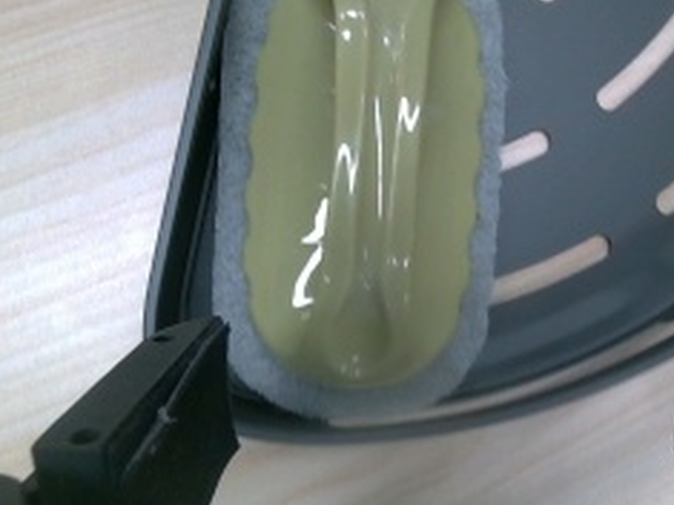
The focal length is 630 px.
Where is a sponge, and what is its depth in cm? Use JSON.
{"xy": [362, 76], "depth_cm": 14.9}
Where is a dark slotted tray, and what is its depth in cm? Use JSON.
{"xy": [592, 322], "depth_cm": 20.8}
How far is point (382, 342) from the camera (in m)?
0.16
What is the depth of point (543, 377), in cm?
20.7
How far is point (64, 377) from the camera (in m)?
0.19
